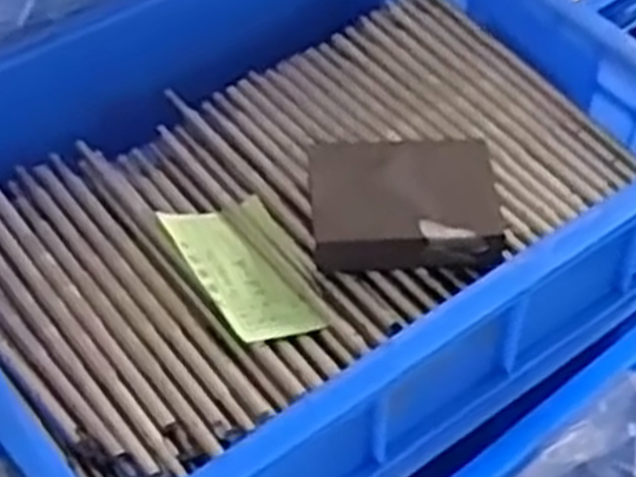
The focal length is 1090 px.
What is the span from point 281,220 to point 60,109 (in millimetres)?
163

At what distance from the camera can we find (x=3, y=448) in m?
0.465

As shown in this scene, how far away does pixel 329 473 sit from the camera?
546mm

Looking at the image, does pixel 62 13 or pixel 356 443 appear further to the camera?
pixel 62 13

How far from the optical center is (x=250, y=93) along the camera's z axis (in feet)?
2.141

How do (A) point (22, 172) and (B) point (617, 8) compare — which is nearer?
(A) point (22, 172)

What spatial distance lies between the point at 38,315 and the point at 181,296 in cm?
7.0

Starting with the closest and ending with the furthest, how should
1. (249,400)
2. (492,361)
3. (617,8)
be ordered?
(249,400)
(492,361)
(617,8)

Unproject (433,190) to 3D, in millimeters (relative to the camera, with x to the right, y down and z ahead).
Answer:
(61, -25, 583)

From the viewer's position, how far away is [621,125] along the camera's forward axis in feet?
2.092

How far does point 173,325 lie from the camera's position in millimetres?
535

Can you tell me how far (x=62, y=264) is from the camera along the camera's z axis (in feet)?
1.833

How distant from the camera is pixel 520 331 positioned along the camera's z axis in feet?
1.948

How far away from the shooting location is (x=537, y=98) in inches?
25.57

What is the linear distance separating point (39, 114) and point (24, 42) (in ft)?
0.176

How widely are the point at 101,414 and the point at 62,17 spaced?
240 millimetres

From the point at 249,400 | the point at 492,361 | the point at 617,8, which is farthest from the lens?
the point at 617,8

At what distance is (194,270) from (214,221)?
4.0 cm

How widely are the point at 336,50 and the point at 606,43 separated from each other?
0.523 feet

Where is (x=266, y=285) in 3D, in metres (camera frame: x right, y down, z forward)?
(-0.027, 0.025, 0.565)

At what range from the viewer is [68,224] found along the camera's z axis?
577 millimetres

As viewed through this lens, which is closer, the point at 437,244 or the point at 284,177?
the point at 437,244

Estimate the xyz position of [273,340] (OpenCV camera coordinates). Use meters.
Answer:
(-0.022, 0.050, 0.536)
